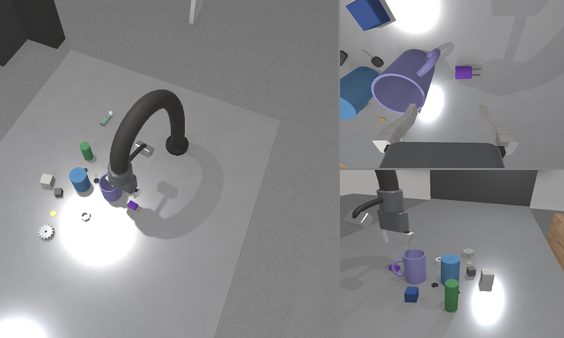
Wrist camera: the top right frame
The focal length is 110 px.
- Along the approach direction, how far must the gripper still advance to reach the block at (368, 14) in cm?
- 7.6 cm
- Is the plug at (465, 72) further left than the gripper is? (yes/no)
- no
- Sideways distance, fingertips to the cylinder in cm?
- left: 15.3 cm
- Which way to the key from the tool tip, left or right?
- left
